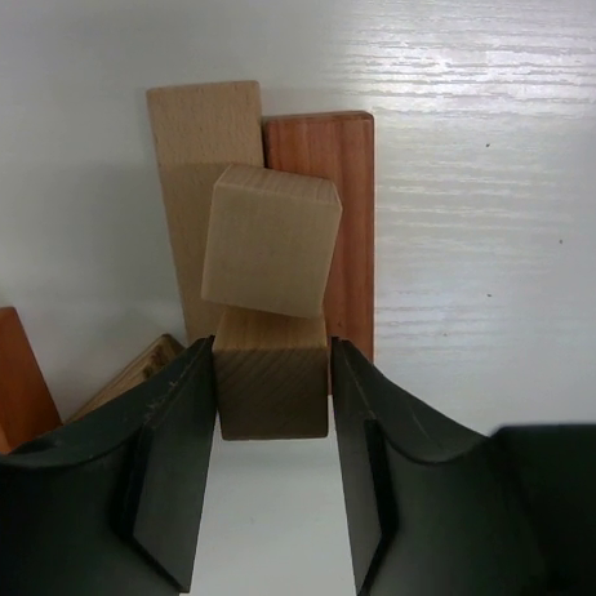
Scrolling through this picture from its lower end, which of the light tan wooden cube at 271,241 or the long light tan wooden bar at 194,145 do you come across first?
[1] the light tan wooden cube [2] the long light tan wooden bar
[1]
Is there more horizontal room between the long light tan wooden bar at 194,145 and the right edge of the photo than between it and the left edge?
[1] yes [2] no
[1]
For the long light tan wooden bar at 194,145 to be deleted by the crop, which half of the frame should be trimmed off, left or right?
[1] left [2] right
[1]
